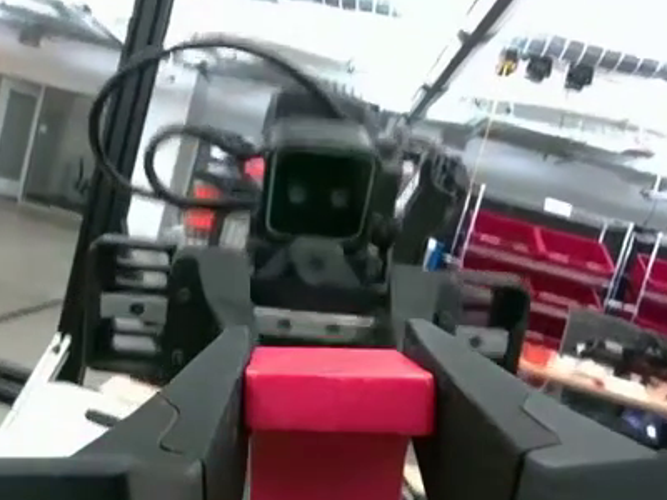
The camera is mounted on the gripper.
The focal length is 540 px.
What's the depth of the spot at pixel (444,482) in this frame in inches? 3.2 inches
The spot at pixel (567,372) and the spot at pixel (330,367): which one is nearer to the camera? the spot at pixel (330,367)
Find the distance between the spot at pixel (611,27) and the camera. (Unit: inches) 141.5 inches
